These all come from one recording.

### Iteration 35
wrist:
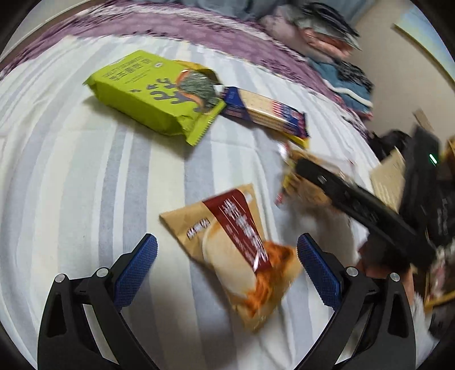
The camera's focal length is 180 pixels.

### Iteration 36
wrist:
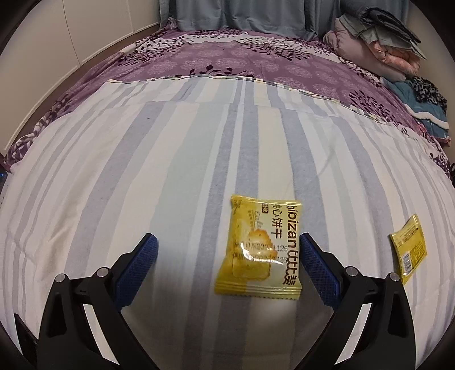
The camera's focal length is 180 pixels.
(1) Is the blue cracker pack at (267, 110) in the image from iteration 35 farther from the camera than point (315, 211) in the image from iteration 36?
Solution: Yes
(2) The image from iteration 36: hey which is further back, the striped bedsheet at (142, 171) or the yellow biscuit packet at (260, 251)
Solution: The striped bedsheet
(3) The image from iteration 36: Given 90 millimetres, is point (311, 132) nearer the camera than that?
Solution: No
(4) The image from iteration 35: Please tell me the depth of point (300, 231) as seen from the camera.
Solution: 171 millimetres
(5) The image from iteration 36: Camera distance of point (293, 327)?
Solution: 81 millimetres
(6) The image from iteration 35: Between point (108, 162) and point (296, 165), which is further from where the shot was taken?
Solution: Point (296, 165)
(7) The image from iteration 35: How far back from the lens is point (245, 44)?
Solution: 596 millimetres
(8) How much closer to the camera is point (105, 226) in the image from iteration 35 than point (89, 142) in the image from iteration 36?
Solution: 76 millimetres
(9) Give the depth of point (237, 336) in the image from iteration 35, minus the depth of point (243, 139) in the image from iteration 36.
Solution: -75 millimetres
